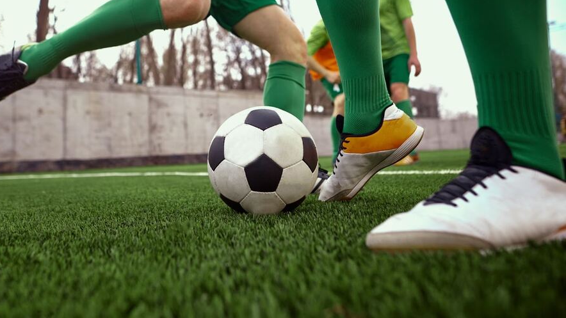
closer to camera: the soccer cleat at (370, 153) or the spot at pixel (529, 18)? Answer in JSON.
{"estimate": "spot at pixel (529, 18)"}
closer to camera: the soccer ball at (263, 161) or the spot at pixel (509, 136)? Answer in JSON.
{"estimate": "spot at pixel (509, 136)"}
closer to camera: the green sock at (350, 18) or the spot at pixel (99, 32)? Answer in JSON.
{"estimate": "green sock at (350, 18)"}
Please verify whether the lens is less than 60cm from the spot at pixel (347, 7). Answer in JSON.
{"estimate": false}
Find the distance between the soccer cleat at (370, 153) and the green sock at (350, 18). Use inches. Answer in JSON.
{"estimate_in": 10.3}
